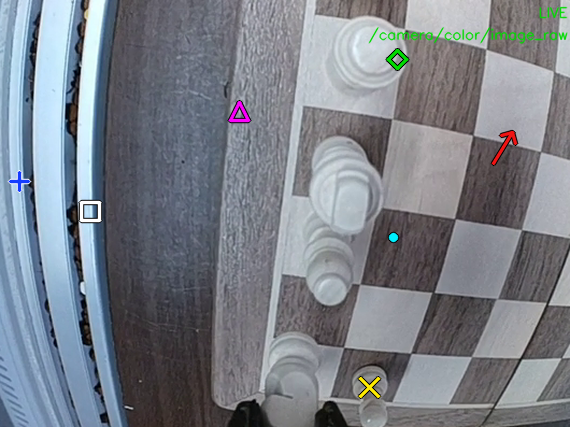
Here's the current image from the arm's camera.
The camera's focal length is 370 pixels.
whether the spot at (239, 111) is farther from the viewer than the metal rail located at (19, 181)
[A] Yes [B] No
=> B
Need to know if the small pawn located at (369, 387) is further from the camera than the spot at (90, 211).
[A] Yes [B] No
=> B
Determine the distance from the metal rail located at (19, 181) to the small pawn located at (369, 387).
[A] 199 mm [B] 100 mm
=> A
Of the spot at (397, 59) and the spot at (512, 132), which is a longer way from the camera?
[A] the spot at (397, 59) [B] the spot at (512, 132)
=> B
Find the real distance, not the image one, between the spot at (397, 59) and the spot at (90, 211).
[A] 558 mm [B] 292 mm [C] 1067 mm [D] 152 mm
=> D
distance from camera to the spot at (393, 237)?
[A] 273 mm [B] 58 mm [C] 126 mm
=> C
